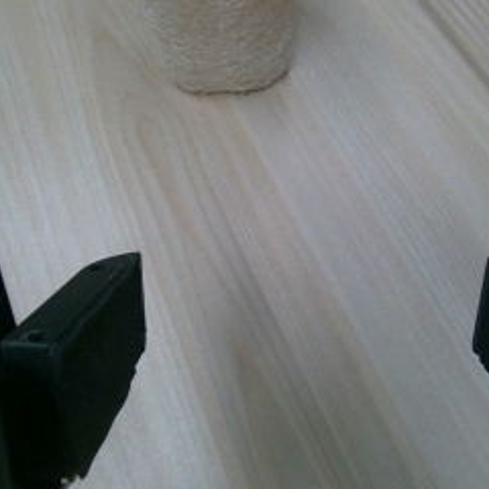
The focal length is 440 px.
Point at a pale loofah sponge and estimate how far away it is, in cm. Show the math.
Location: (223, 37)
Edges: (159, 46), (290, 46)
Span in pixels = 290 - 159 = 131 px
Real span ≈ 5.1 cm
Distance from the camera = focal length * real span / span in pixels = 440 * 5.1 / 131 = 17.1 cm
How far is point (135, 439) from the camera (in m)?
0.145
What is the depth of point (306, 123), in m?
0.180
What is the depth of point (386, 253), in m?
0.161
